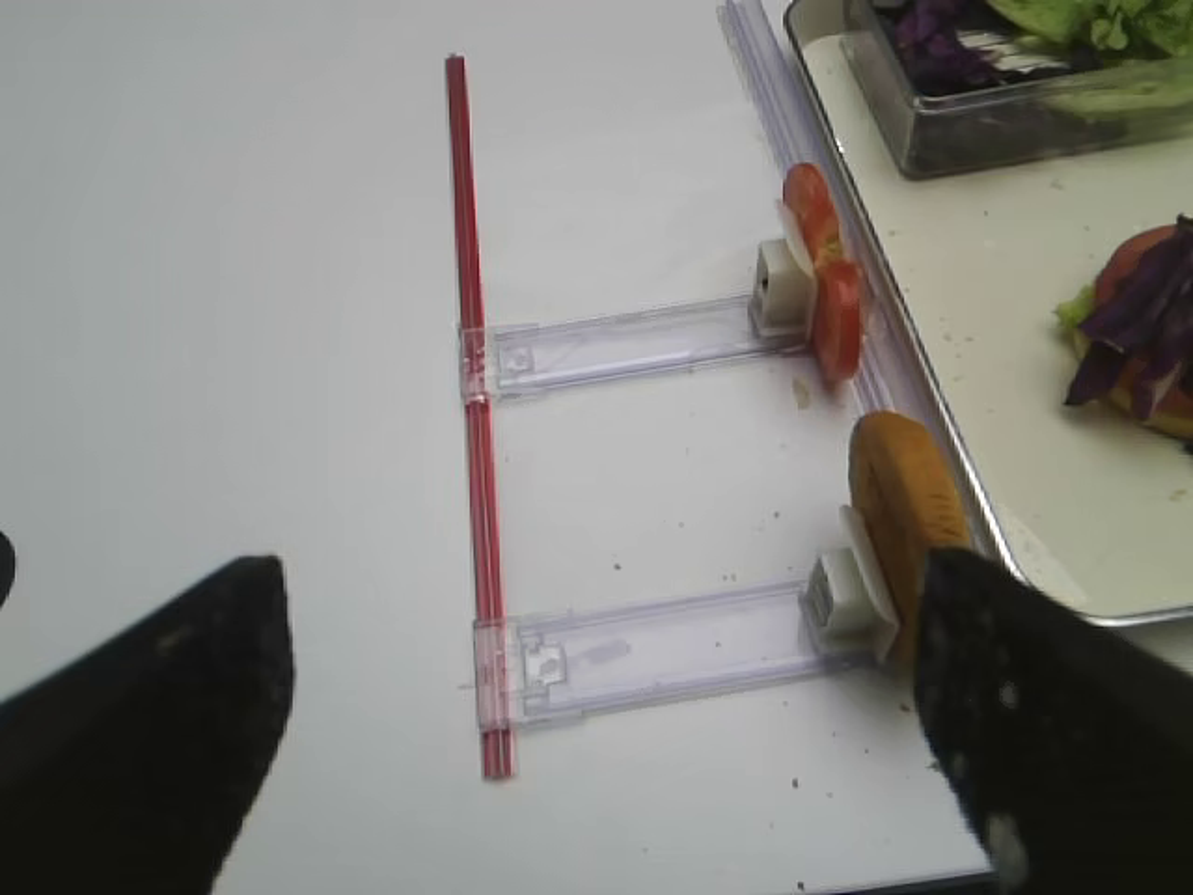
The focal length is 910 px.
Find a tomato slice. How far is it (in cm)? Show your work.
Position in the image: (839, 280)
Edges: (836, 260), (836, 383)
Apparent span = 383 - 260 = 123 px
Real span ≈ 4.8 cm
Depth = focal length * real span / apparent span = 910 * 4.8 / 123 = 35.5 cm
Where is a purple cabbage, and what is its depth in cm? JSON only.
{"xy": [1145, 327], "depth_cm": 34.1}
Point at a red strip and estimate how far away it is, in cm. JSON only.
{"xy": [478, 414], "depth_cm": 39.5}
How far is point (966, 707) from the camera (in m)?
0.109
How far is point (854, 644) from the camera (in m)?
0.312
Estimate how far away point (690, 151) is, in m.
0.476
